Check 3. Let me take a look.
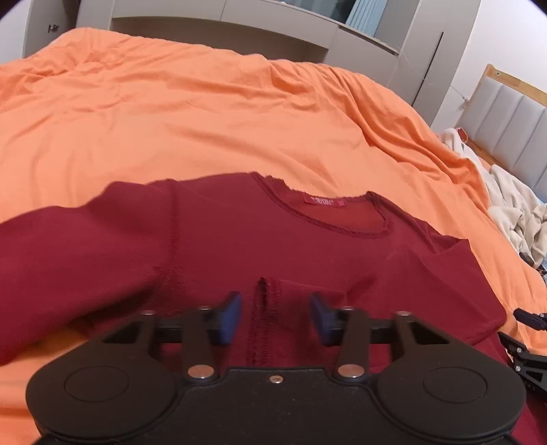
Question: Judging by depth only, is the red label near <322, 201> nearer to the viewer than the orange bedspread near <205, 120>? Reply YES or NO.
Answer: YES.

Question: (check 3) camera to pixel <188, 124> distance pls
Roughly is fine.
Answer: 35 centimeters.

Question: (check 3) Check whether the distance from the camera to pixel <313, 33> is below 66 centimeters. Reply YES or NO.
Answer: NO.

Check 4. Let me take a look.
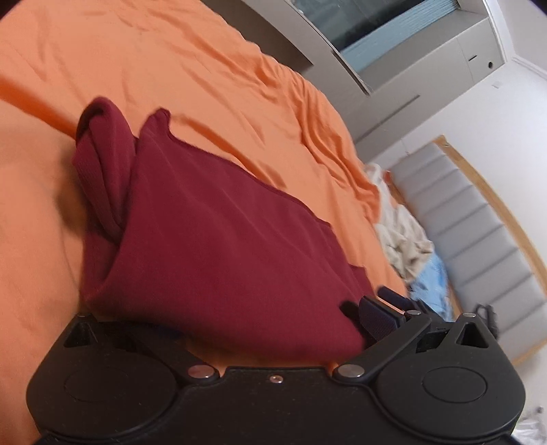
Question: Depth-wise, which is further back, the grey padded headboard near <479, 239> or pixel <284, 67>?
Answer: The grey padded headboard near <479, 239>.

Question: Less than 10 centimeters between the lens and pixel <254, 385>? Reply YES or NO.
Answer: YES.

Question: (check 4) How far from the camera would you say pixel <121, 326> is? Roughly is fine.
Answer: 8 centimeters.

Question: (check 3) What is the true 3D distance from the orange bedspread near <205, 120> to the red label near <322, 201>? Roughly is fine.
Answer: 24 centimeters.

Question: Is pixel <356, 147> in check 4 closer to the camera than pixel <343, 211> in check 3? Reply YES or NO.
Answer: NO.

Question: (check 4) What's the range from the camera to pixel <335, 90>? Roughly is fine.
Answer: 163 centimeters.

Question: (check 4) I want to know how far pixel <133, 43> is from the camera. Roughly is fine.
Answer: 33 centimeters.

